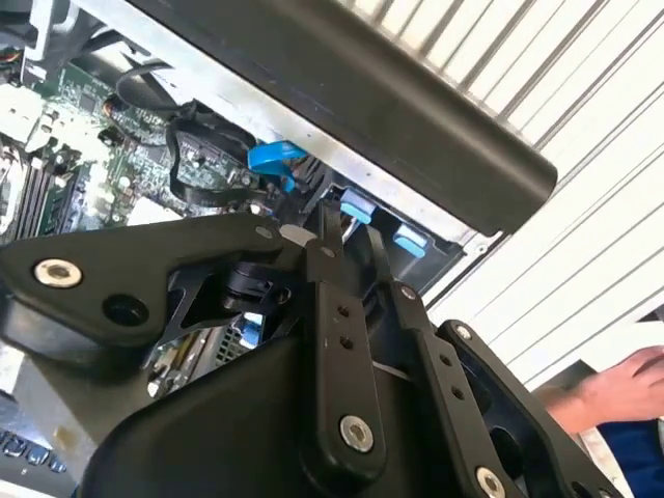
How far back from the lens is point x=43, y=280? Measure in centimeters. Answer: Approximately 6.5 centimeters.
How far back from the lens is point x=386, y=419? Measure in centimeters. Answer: Approximately 8.0 centimeters.
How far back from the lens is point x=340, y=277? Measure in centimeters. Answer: Approximately 11.4 centimeters.
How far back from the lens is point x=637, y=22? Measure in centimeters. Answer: Approximately 26.1 centimeters.
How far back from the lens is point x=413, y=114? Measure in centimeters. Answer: Approximately 15.4 centimeters.
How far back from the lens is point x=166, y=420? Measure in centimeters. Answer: Approximately 6.0 centimeters.
